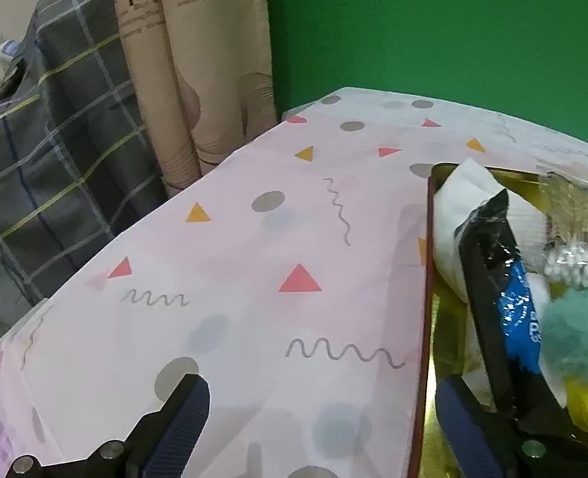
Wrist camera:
For the surface at column 295, row 92 and the surface at column 482, row 211, whose distance to the camera is larger? Use a full sentence.
Comparing the surface at column 482, row 211 and the surface at column 295, row 92, the more distant object is the surface at column 295, row 92.
What's the distance to the surface at column 262, row 251 from the camera position? No need to be exact. Use a full sentence.
The surface at column 262, row 251 lies at roughly 267 millimeters from the camera.
Camera distance of the surface at column 82, row 443? No need to be exact. Use a full sentence.
The depth of the surface at column 82, row 443 is 164 millimeters.
is the surface at column 167, row 80 behind the surface at column 164, row 231 depth-wise
yep
How far from the camera would you say the surface at column 406, row 236 is? No need to be exact. Use a full sentence.
The surface at column 406, row 236 is at a depth of 252 millimeters.
